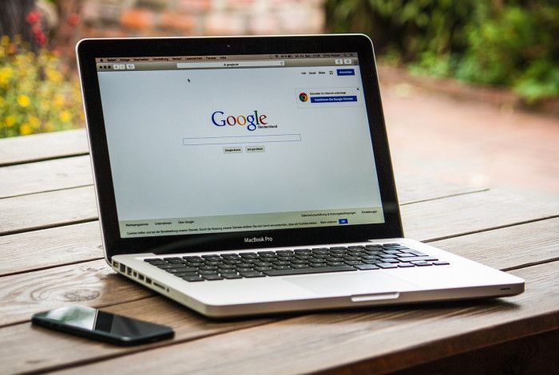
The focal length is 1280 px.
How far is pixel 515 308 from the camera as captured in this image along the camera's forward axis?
1638mm

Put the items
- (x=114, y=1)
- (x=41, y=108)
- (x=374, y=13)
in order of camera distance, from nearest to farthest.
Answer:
(x=41, y=108) → (x=114, y=1) → (x=374, y=13)

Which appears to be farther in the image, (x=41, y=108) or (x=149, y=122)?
(x=41, y=108)

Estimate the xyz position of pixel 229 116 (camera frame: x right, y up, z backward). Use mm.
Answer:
(-80, 115, -2053)

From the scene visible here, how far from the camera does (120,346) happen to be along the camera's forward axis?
4.73 feet

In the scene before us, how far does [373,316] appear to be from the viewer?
1594mm

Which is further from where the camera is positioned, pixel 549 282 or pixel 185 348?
pixel 549 282

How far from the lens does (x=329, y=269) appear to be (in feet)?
5.80

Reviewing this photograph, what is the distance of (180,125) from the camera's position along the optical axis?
201cm

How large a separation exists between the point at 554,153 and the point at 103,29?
352 centimetres

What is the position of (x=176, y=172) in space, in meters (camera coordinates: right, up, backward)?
(-0.16, 0.02, -1.98)

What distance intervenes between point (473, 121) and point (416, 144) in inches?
45.0

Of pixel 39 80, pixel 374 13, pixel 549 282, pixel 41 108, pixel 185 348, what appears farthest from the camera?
pixel 374 13

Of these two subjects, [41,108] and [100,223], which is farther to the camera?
[41,108]

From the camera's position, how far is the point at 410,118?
965 cm

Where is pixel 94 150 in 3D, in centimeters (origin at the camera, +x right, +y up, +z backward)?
(-28, 6, -195)

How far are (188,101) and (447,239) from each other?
0.51 m

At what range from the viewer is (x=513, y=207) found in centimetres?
248

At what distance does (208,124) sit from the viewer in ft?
6.65

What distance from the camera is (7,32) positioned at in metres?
6.72

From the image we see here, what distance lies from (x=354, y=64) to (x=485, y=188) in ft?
2.31

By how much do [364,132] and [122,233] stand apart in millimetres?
462

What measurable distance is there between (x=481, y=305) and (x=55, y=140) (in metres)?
1.90
